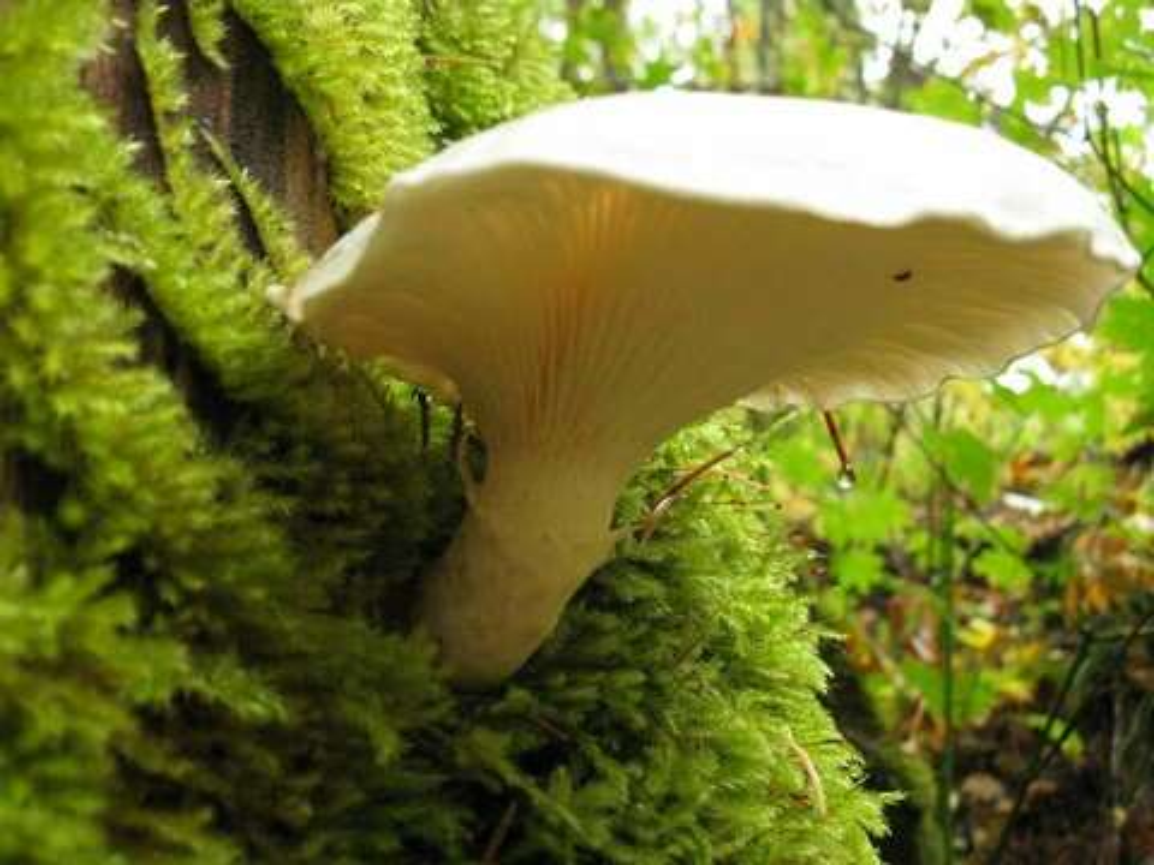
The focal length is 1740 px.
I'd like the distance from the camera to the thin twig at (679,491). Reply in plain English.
Depth: 25.5 cm.

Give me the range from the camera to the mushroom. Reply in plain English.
It's roughly 19.9 cm from the lens.

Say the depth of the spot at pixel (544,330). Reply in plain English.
Looks like 20.6 cm.

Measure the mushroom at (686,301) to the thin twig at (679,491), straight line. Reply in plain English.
Close to 6.1 cm.

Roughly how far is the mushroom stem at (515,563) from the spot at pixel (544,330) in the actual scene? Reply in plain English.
Looks like 3.0 cm.

